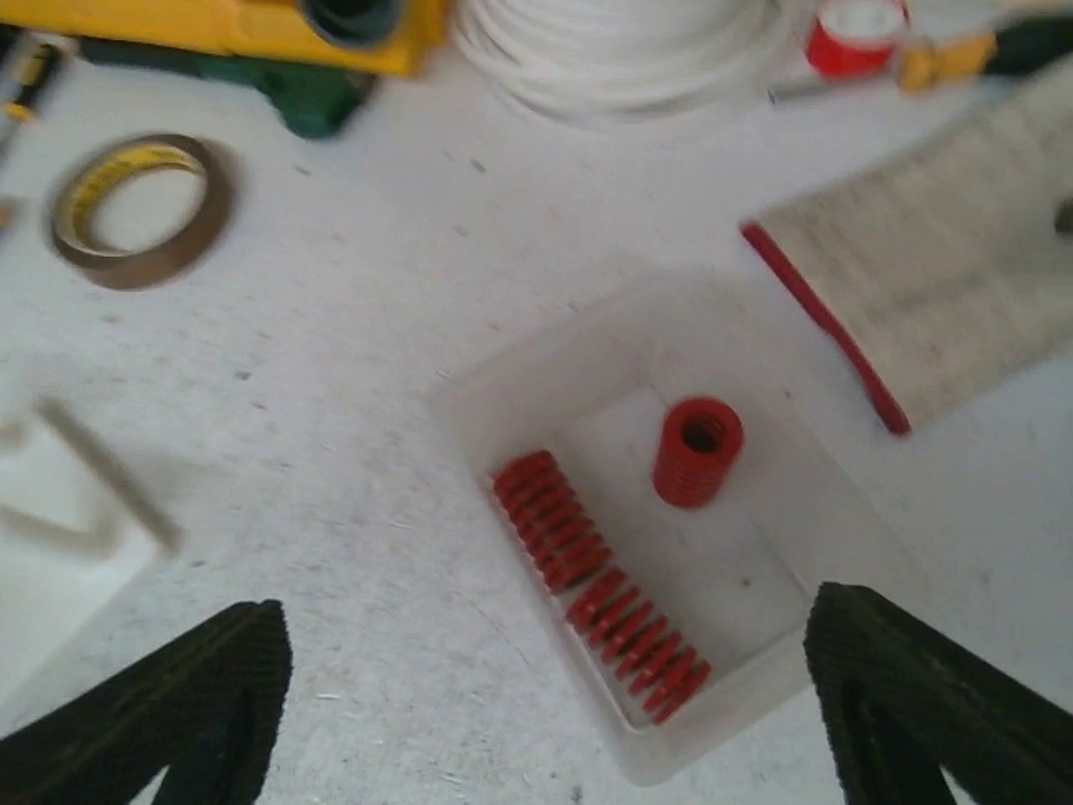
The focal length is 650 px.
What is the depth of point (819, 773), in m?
0.236
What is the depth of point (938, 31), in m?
0.391
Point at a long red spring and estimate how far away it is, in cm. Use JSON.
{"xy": [624, 628], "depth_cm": 23.6}
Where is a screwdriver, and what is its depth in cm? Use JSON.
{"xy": [1018, 49], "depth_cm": 34.7}
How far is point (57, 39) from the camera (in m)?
0.449
